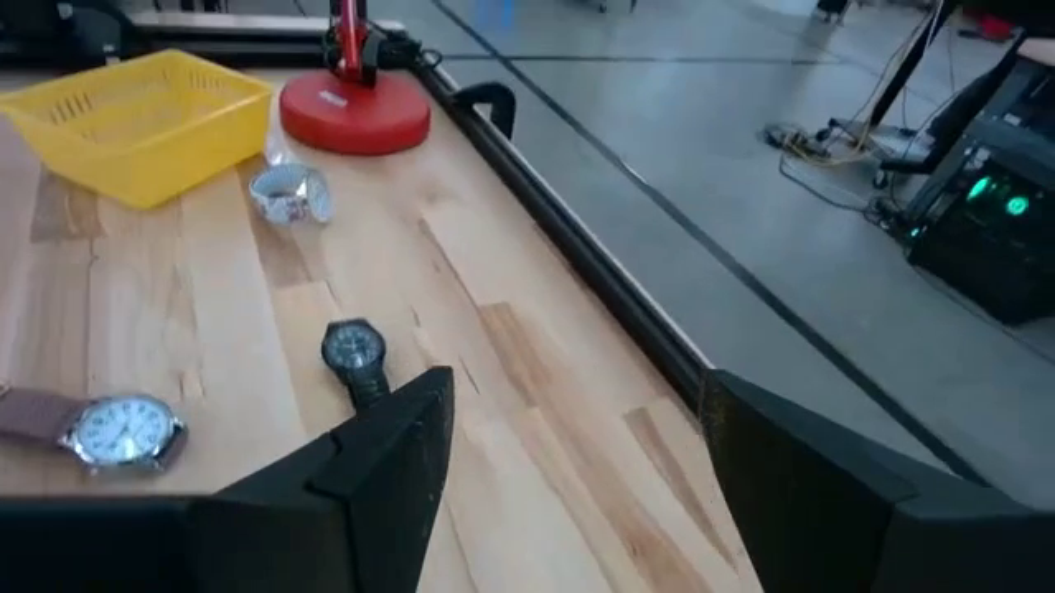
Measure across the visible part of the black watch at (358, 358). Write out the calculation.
True span ≈ 3.4 cm
Edge pixels: (335, 374), (385, 342)
Apparent span = √((385 - 335)² + (374 - 342)²) = 59 px
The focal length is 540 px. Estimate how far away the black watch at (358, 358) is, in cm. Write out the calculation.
Depth = focal length × true span / apparent span = 540 × 3.4 / 59 = 31.1 cm
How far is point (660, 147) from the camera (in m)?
2.751
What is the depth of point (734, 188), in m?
2.562
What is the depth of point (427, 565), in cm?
25.3
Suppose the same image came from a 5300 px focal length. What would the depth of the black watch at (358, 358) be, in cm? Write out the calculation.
Depth = focal length × true span / apparent span = 5300 × 3.4 / 59 = 305.4 cm
